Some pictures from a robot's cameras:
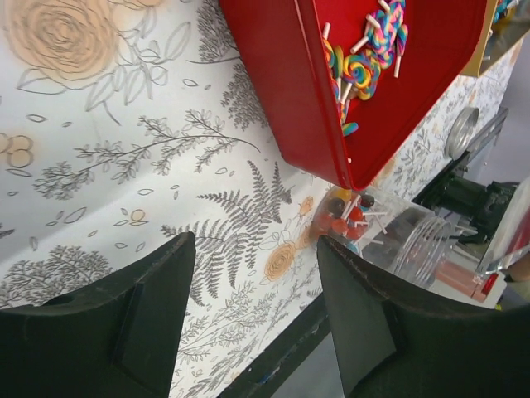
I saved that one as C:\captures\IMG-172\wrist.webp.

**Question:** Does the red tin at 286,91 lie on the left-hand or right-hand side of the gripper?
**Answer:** Right

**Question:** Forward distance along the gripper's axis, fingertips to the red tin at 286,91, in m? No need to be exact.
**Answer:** Around 0.08 m

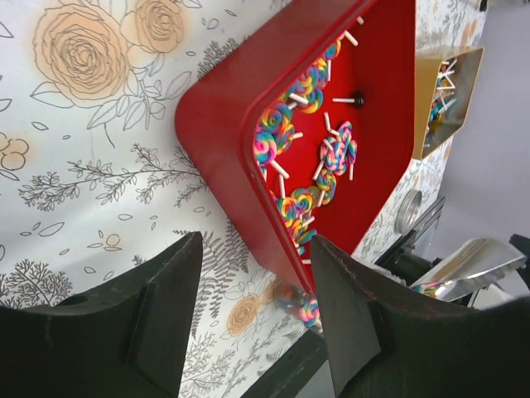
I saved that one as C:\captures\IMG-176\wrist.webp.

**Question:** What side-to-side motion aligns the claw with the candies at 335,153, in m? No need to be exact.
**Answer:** 0.07 m to the right

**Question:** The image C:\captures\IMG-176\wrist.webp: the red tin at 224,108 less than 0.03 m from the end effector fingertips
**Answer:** No

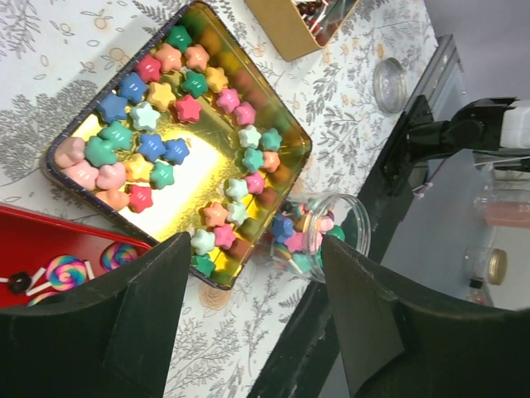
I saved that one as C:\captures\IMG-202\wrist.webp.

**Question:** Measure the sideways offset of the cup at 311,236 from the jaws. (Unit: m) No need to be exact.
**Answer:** 0.05 m to the right

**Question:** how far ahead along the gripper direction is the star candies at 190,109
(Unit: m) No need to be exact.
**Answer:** Around 0.16 m

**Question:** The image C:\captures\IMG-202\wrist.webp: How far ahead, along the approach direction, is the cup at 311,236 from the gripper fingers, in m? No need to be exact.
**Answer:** Around 0.08 m

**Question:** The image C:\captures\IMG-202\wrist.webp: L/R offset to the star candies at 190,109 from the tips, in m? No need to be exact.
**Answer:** 0.06 m to the left

